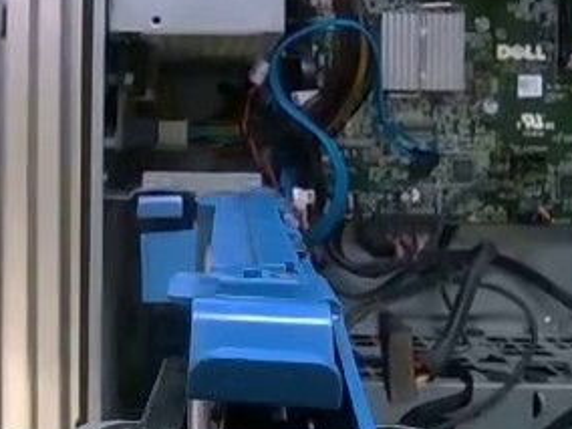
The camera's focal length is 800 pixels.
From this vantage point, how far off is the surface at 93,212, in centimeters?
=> That's 28.0 centimeters.
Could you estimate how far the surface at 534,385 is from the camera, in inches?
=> About 14.7 inches.
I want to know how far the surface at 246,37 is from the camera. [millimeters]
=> It's roughly 286 millimeters from the lens.
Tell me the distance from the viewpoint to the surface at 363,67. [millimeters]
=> Its depth is about 362 millimeters.
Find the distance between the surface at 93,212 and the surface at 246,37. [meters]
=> They're about 0.084 meters apart.
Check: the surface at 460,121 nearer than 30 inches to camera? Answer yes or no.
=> Yes
